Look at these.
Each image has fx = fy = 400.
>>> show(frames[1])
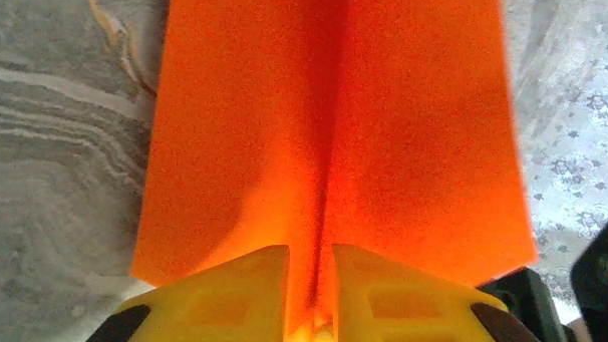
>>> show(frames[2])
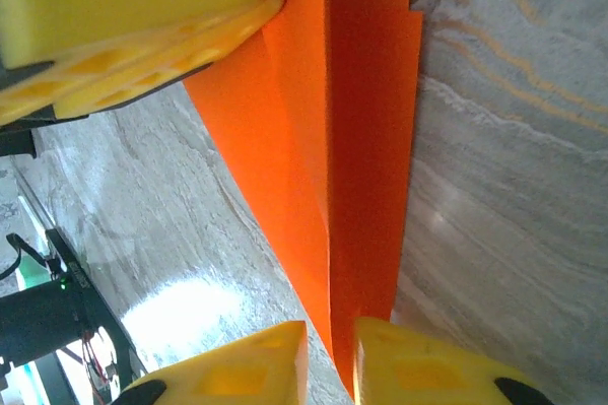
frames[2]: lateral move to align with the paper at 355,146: 0.005 m to the right
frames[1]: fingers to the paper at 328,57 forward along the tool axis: 0.027 m
